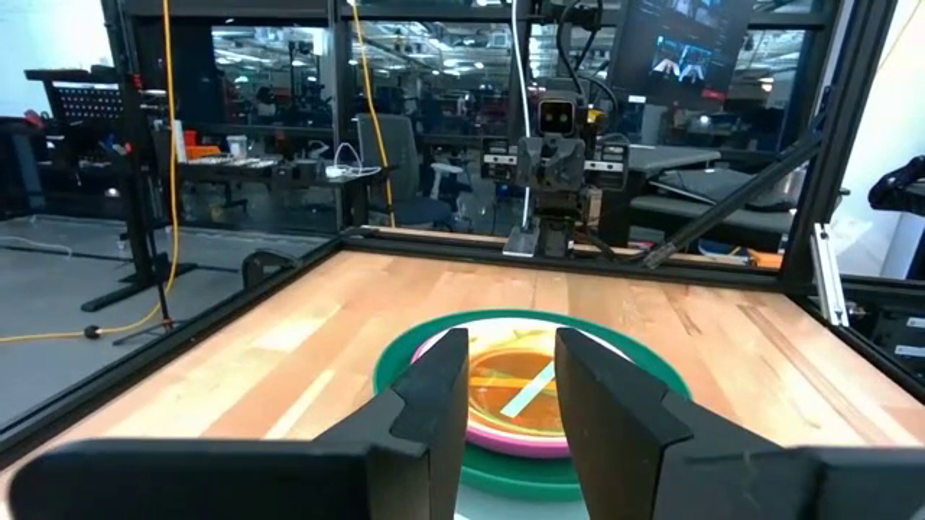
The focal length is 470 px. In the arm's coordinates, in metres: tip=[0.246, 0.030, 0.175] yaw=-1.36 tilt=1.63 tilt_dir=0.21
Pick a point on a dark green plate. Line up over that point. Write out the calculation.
Dark green plate: at (531, 478)
Spot straight below the gripper: below the picture
Error right in the picture ~ 0.037 m
Error up in the picture ~ 0.130 m
Picture right, in the arm's axes = (cos(yaw), sin(yaw)) = (cos(-1.36), sin(-1.36)) = (0.209, -0.978)
Picture up, in the arm's axes = (-sin(yaw), cos(yaw)) = (0.978, 0.209)
Move = error right * picture right + error up * picture up = 0.037 * (0.209, -0.978) + 0.130 * (0.978, 0.209) = (0.135, -0.009) m
New position = tip + move = (0.246, 0.030) + (0.135, -0.009) = (0.381, 0.021) m
Length of the move = sqrt(0.135**2 + (-0.009)**2) = 0.135 m
Already lined up (within 0.02 m)? 0.135 >= 0.02, so no
